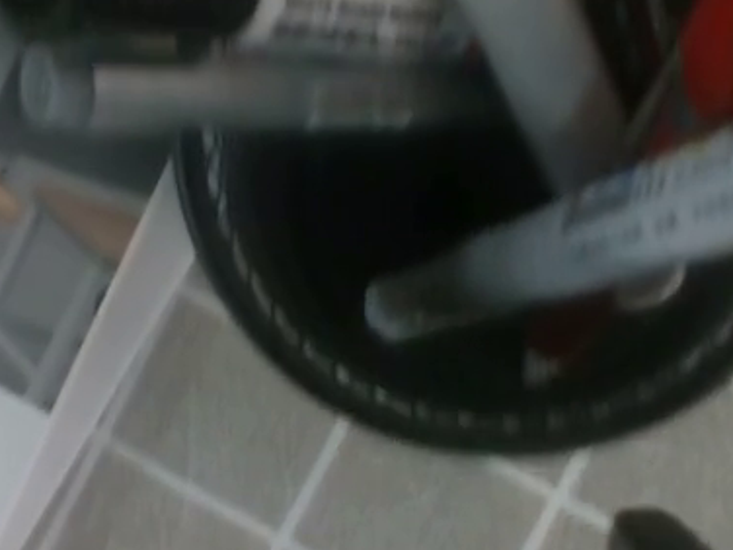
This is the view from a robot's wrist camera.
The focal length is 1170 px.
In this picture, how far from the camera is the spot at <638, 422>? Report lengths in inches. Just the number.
6.2
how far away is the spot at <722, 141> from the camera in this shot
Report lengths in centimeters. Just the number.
14.5
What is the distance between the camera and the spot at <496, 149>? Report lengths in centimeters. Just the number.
21.1
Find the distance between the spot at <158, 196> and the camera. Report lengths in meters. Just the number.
0.253
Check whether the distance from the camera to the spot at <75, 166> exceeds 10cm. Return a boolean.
true
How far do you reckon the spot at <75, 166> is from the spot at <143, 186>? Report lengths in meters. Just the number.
0.016
